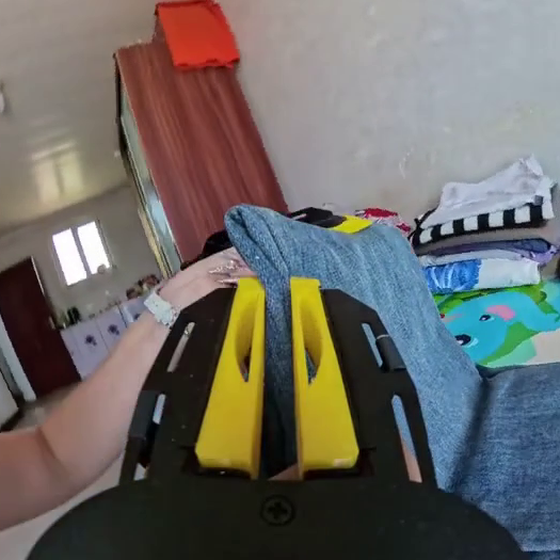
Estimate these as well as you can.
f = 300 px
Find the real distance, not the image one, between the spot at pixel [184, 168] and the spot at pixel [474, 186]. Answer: approximately 159.8 cm
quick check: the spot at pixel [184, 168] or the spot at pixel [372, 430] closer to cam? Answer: the spot at pixel [372, 430]
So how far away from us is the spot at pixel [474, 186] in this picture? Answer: approximately 96.5 cm
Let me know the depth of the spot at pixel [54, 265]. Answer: approximately 421.9 cm
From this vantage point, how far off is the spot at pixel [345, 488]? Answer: approximately 4.8 cm
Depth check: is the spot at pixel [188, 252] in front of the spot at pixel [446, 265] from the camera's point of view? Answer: no
